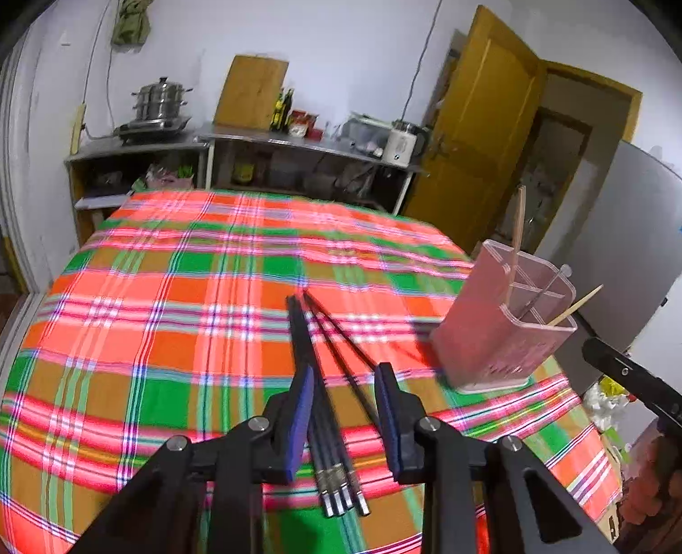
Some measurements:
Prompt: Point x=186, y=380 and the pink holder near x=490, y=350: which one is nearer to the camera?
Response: point x=186, y=380

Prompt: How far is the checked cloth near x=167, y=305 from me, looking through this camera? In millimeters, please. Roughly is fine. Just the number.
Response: 250

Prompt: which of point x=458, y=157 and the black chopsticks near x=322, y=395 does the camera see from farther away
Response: point x=458, y=157

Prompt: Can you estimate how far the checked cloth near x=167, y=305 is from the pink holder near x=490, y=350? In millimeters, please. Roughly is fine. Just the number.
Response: 334

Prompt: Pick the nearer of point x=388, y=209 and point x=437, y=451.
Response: point x=437, y=451

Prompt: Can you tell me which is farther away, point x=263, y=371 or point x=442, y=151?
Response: point x=442, y=151

